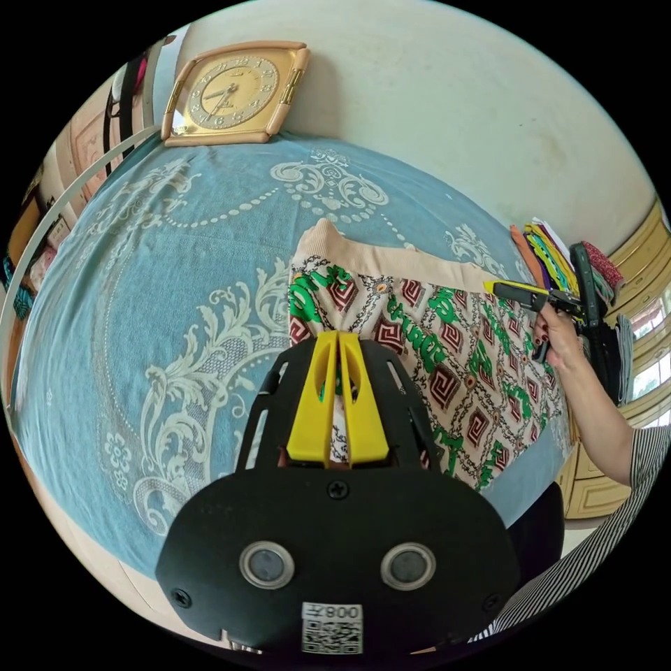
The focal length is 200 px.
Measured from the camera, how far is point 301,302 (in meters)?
0.213

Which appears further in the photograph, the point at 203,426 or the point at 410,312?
the point at 410,312

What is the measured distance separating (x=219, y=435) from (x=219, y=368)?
66mm

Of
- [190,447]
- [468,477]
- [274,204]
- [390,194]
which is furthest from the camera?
[390,194]

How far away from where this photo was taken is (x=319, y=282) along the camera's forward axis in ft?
0.739

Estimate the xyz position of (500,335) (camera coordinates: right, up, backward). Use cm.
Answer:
(33.7, 0.9, -32.0)

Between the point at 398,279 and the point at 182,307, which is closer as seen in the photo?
the point at 182,307

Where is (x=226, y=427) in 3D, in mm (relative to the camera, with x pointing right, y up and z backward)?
(-104, -82, -158)

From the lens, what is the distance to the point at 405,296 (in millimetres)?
265

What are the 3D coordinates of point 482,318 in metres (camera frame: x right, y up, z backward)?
(0.282, 0.043, -0.317)

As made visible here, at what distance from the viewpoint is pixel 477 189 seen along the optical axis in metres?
0.552

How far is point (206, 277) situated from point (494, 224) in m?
1.045

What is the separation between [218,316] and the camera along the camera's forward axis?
0.635 ft

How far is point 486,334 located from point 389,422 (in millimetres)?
351

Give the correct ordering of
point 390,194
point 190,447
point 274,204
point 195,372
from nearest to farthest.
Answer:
point 190,447
point 195,372
point 274,204
point 390,194

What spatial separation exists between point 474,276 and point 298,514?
481 mm

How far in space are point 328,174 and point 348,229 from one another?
0.678 feet

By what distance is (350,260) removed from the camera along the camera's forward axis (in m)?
0.259

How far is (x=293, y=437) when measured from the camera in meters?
0.066

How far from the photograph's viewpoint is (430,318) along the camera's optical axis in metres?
0.272

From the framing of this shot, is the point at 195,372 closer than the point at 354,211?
Yes

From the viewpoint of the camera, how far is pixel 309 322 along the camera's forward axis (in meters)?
0.208

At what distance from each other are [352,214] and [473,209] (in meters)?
0.634
